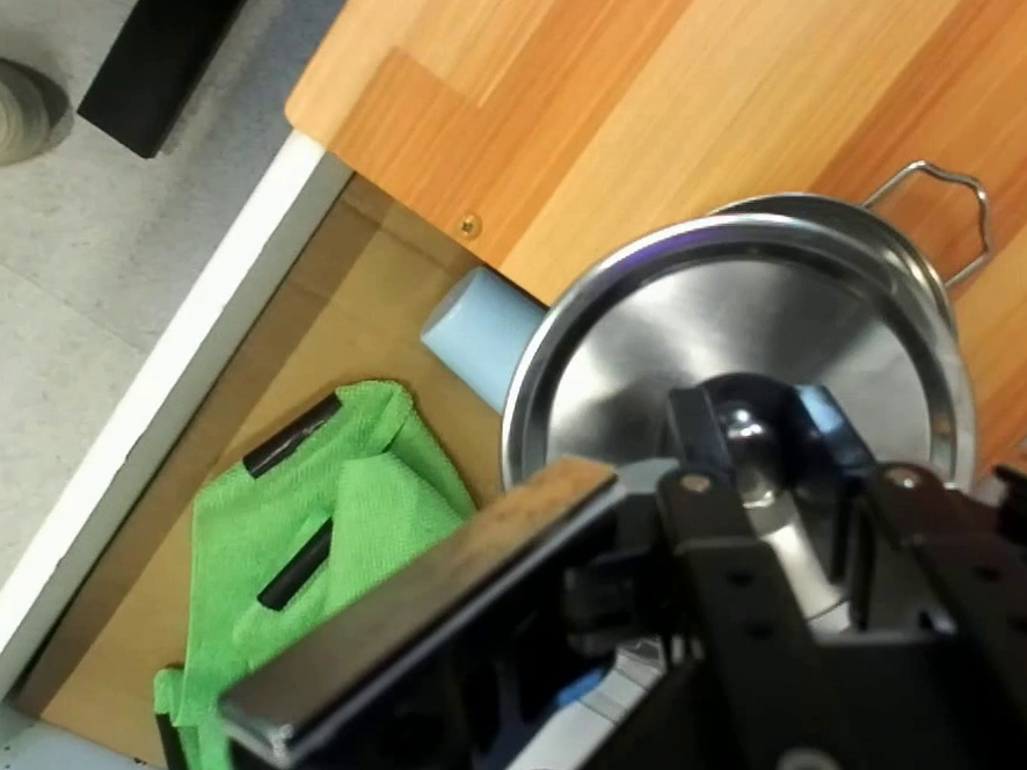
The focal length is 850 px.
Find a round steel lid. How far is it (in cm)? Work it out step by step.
Pixel: (742, 292)
Edges: (525, 350), (956, 350)
Apparent span = 956 - 525 = 431 px
Physical span: about 9.1 cm
Distance from the camera = focal length * physical span / apparent span = 850 * 9.1 / 431 = 17.9 cm
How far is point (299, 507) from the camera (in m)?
0.369
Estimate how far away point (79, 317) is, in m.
0.842
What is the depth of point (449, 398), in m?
0.368
